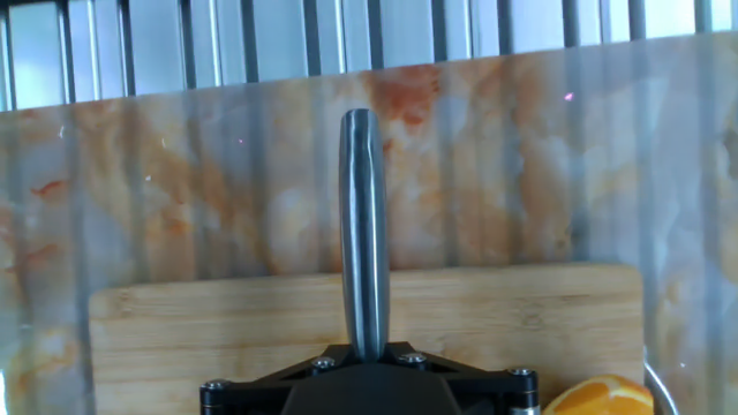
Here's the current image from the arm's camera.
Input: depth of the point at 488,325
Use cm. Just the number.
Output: 31.6
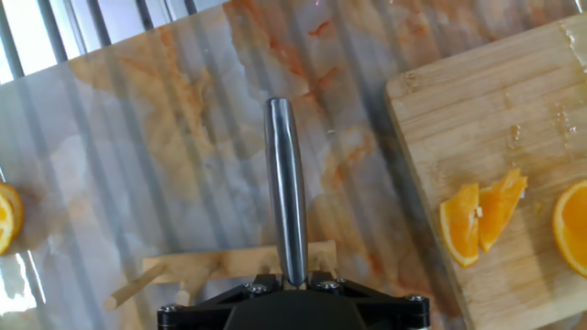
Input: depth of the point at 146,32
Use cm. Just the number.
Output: 37.1
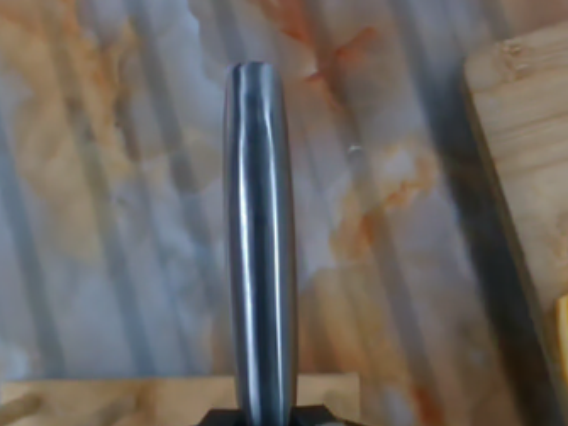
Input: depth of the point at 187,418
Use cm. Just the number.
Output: 34.4
